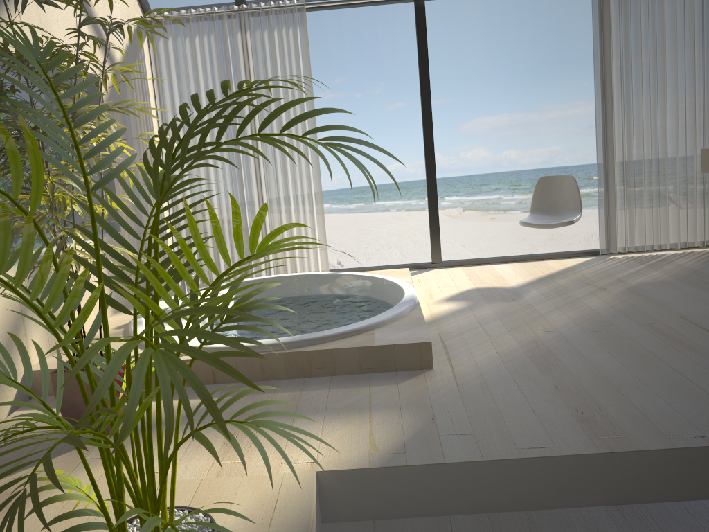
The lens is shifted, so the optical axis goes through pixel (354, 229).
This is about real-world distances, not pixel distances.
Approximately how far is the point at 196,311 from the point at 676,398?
1.94 m

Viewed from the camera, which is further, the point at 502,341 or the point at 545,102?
the point at 545,102

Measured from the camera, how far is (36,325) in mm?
2862

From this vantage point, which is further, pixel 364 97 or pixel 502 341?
pixel 364 97

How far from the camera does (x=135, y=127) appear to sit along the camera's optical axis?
4.27 meters

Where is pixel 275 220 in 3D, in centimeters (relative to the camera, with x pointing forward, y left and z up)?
(473, 61, 7)

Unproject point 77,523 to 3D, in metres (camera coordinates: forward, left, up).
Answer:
(1.74, 0.78, -0.83)

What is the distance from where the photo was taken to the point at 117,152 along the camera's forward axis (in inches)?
49.8

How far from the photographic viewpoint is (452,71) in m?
14.6

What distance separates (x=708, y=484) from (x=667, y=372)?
2.06ft

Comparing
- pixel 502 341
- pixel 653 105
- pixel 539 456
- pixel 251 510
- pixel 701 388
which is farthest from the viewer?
pixel 653 105

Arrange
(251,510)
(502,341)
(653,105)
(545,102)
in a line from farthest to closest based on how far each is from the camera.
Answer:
(545,102) > (653,105) > (502,341) > (251,510)

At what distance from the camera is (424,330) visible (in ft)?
9.31

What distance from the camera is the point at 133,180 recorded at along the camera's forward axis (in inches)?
55.7

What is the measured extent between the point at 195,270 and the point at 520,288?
3.22m

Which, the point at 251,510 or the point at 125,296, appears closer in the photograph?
the point at 125,296

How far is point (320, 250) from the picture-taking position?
15.7ft

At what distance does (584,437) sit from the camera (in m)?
1.98

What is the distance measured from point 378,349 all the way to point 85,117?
1761 millimetres

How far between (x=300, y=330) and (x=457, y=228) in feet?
39.5

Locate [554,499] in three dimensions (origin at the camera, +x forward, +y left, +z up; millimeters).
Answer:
(1894, -617, -834)

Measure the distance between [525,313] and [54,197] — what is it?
2.44 metres

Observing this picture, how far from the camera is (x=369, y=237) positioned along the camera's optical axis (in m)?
15.2
